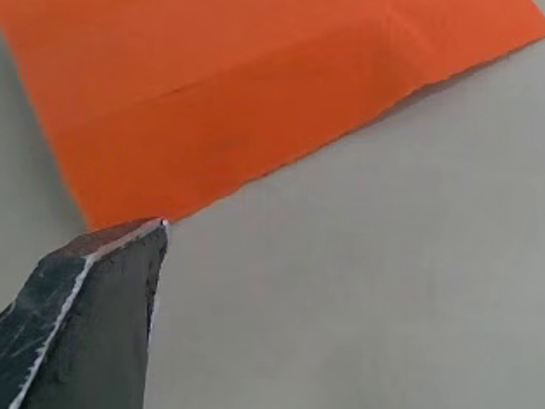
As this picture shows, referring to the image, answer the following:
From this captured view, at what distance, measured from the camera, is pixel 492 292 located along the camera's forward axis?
0.144 meters

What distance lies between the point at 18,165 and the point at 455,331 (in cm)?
11.3

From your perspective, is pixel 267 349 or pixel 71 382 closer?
pixel 71 382

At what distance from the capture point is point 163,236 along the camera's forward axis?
4.25 inches

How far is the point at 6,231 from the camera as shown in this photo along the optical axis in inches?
6.55

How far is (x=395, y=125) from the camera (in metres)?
0.169

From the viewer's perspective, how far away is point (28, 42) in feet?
0.632

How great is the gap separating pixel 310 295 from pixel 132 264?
6.6 centimetres

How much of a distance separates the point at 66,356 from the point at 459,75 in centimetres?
13.3

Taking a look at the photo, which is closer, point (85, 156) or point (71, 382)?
point (71, 382)

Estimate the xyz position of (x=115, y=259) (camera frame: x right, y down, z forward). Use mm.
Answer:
(-19, 6, 84)

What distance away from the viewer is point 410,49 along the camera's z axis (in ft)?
0.573

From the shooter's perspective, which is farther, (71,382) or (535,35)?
(535,35)

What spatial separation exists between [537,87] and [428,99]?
0.029 meters

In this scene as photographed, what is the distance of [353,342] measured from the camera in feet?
0.472

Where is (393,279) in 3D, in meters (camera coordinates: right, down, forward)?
(0.027, 0.017, 0.150)

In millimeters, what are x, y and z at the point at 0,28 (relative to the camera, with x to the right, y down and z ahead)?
(-76, -50, 197)

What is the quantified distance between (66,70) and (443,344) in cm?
12.0

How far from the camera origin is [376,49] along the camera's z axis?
0.578 ft

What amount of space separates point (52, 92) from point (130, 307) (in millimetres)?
111

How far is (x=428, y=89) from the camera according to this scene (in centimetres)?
17.2
